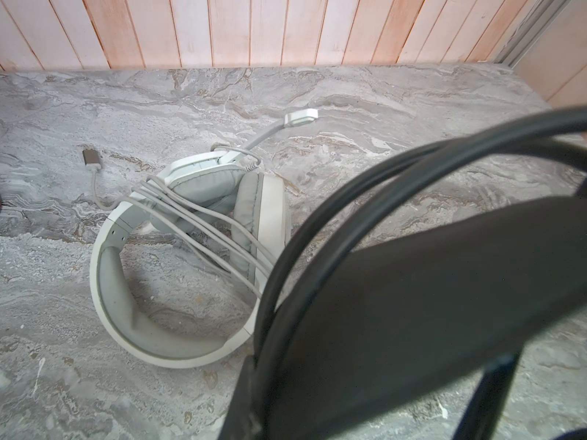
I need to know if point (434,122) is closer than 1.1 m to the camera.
Yep.
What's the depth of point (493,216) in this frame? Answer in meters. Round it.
About 0.09 m.
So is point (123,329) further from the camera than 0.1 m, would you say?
Yep.
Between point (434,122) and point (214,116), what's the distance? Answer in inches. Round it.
16 in or so.
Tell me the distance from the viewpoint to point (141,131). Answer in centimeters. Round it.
It's about 36 cm away.
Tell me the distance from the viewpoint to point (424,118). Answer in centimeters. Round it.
It's roughly 50 cm from the lens.
